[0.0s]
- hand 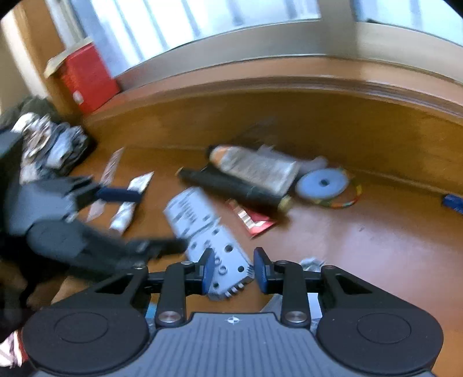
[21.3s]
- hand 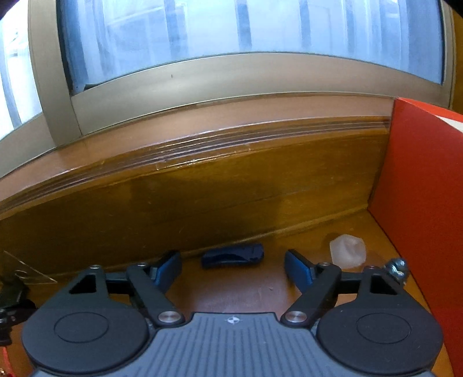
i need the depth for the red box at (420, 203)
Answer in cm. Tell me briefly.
Close to 12.3 centimetres.
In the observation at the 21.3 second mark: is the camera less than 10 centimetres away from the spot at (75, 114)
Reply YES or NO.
NO
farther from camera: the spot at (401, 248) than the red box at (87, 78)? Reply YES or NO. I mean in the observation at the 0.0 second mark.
NO
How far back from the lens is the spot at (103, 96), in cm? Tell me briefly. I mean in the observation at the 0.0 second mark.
47.2 centimetres or so.
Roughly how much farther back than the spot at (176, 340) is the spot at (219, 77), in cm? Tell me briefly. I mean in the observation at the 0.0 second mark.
The spot at (219, 77) is 18.7 centimetres farther back.
